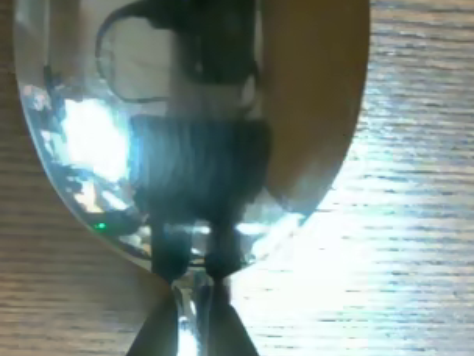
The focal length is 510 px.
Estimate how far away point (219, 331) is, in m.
0.08
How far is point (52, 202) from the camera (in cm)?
8.0
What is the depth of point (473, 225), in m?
0.09
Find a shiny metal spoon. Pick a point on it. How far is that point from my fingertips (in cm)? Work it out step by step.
Where the fingertips would meet: at (187, 326), depth ~ 9.5 cm
Shiny metal spoon: at (195, 3), depth ~ 6.3 cm
Ahead = object depth - fingertip depth = 6.3 - 9.5 = -3.2 cm
Right of the fingertips ~ 0.1 cm
Down from the fingertips ~ -5.2 cm
Total distance = sqrt(ahead**2 + right**2 + down**2) = sqrt((-3.2)**2 + 0.1**2 + (-5.2)**2) = 6.1 cm
